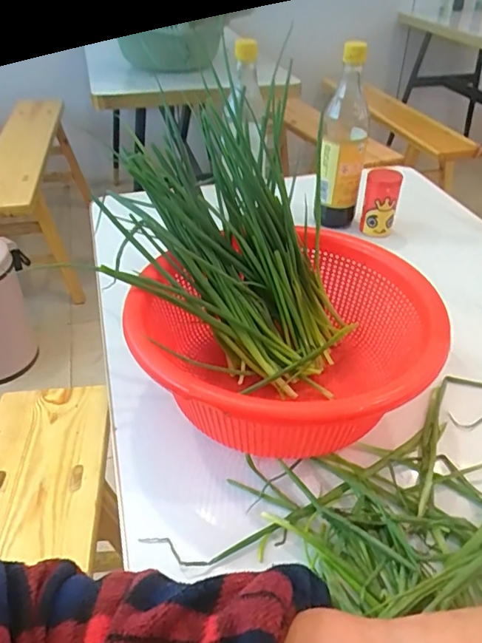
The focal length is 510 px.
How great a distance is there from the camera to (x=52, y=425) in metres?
0.837

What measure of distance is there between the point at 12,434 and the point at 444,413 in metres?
0.661

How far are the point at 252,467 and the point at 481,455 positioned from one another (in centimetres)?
20.9

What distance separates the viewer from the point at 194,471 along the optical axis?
449 mm

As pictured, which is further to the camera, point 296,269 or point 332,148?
point 332,148

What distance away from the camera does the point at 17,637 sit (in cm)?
27.2

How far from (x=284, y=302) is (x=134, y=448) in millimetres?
207

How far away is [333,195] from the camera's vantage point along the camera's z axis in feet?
2.538

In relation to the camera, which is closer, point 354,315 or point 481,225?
point 354,315

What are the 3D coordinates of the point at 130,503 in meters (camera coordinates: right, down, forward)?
(-0.091, 0.150, 0.425)

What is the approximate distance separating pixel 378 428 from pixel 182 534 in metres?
0.214

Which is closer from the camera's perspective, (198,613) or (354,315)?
(198,613)

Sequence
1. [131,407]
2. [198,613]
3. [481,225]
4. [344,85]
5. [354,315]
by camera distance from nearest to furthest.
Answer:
[198,613], [131,407], [354,315], [344,85], [481,225]

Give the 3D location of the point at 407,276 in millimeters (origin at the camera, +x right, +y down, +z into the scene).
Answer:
(166, -45, 513)

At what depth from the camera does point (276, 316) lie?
0.545 m

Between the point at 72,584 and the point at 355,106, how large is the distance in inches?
27.08

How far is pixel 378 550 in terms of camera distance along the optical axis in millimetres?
374

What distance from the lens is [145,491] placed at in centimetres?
44.1

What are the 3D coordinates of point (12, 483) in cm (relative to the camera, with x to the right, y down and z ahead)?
(-34.1, 24.2, 76.7)

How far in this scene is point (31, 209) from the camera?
4.929 feet

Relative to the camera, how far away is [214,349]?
1.773 feet

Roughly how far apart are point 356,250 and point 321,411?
246 millimetres

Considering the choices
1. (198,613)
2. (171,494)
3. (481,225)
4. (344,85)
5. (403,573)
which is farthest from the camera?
(481,225)
